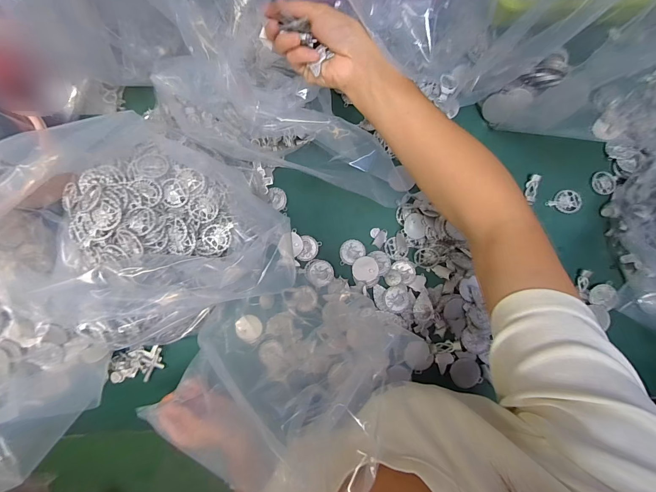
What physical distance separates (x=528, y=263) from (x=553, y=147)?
288 mm

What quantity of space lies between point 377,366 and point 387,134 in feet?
0.99

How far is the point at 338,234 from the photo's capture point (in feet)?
1.54

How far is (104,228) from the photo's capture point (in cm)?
33.1

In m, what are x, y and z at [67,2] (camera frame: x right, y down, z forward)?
(-0.317, -0.296, 0.377)

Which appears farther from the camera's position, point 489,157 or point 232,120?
point 232,120

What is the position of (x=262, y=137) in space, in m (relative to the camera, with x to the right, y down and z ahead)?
(-0.094, -0.154, 0.442)

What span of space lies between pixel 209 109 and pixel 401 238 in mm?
320

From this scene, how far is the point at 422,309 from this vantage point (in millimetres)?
433

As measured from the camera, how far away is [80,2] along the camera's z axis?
0.38 metres

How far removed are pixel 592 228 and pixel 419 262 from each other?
25.8 cm

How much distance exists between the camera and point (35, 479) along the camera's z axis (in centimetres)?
108.0

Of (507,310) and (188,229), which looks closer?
(507,310)

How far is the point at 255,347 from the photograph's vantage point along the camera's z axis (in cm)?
43.9

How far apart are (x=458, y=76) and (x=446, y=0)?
6.89 inches

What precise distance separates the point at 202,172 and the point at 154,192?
2.35 inches

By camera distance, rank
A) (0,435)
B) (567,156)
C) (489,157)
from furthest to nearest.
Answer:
(567,156) > (0,435) > (489,157)

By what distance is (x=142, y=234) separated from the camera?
335 mm

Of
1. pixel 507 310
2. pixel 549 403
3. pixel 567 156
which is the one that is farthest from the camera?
pixel 567 156

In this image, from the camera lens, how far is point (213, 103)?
0.41m

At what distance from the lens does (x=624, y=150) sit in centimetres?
45.7

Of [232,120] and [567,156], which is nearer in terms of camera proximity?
[232,120]

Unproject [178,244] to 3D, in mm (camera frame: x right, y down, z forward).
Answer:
(-178, -1, 369)
